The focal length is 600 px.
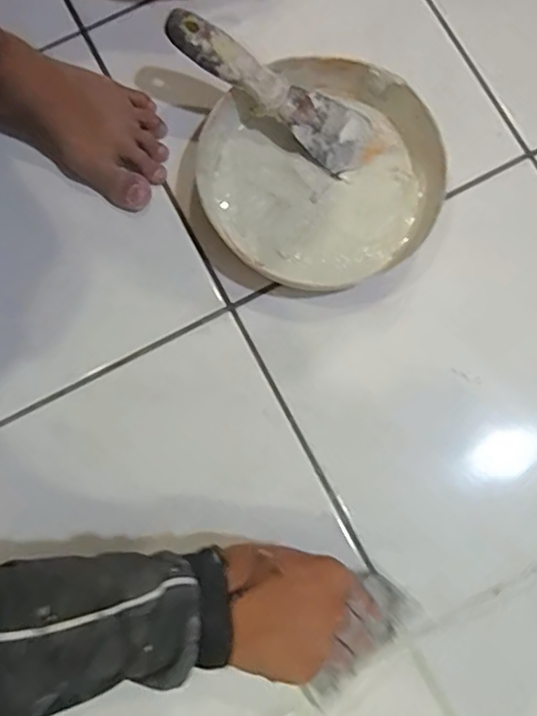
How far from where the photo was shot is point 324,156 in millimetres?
518

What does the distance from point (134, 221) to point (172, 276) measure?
60 mm

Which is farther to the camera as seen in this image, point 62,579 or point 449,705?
point 449,705

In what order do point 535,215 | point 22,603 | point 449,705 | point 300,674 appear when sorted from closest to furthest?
point 22,603 < point 300,674 < point 449,705 < point 535,215

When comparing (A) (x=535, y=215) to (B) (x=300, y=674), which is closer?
(B) (x=300, y=674)

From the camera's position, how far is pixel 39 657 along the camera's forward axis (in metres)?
0.316

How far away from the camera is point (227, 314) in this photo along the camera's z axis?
1.687ft

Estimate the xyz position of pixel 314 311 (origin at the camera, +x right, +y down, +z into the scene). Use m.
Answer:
(0.039, -0.040, 0.512)

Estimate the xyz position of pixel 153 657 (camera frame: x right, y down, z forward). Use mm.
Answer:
(-66, 171, 344)

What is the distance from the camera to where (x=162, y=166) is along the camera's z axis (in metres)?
0.527

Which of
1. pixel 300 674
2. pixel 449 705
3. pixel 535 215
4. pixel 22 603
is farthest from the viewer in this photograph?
pixel 535 215

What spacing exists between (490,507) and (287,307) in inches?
9.12

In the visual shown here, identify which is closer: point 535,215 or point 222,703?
point 222,703

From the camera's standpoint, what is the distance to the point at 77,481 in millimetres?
490

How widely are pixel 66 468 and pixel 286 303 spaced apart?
9.02 inches

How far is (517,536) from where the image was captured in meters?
0.482

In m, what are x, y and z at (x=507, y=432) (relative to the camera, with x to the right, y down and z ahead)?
(0.195, 0.060, 0.495)

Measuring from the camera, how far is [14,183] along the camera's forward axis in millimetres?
535

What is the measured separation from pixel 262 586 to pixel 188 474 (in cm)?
13.8

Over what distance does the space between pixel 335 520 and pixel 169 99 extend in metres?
0.398

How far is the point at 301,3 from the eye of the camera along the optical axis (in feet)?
1.836

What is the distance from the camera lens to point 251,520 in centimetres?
48.5

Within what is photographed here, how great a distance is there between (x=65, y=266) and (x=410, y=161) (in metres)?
0.317
